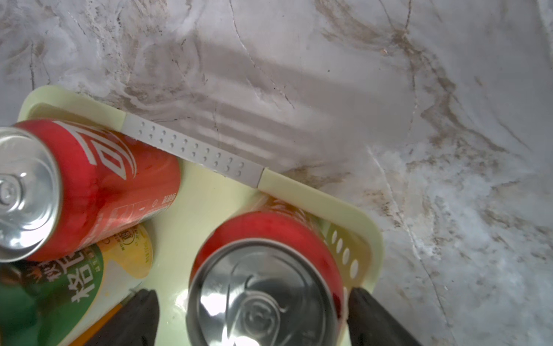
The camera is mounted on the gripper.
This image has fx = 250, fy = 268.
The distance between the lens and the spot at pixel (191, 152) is 0.123m.
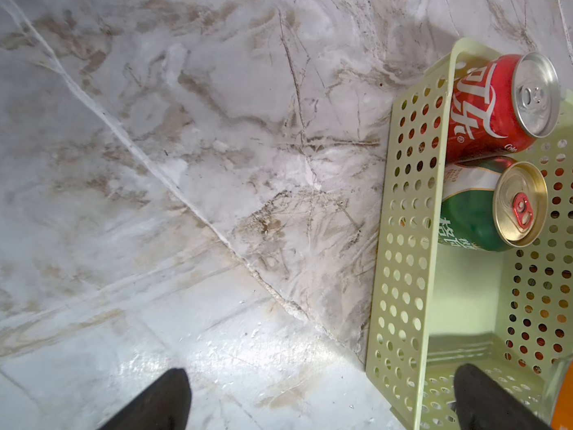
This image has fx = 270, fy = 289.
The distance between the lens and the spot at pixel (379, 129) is 0.266m.
